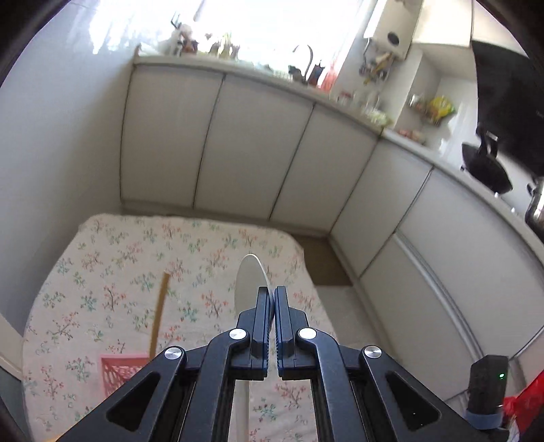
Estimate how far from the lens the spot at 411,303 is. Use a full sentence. Seen from the camera, the spot at 411,303 lies at a depth of 0.667 m.
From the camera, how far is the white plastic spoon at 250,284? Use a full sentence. The white plastic spoon at 250,284 appears at a camera distance of 0.151 m.
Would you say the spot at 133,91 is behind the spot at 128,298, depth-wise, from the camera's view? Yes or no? yes
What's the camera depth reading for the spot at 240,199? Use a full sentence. The picture puts the spot at 240,199 at a depth of 1.011 m.
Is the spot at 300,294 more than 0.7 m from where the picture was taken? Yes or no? no
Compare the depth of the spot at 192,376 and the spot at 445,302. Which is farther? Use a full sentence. From the camera's viewpoint, the farther of the spot at 192,376 and the spot at 445,302 is the spot at 445,302.
